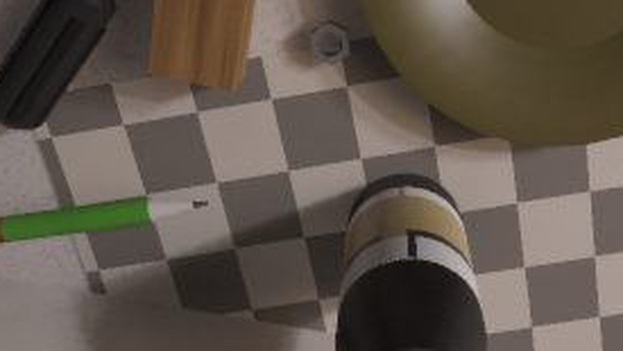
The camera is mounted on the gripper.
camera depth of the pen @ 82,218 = 0.31 m
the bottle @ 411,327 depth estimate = 0.21 m
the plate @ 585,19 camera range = 0.27 m
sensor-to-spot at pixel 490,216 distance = 0.30 m
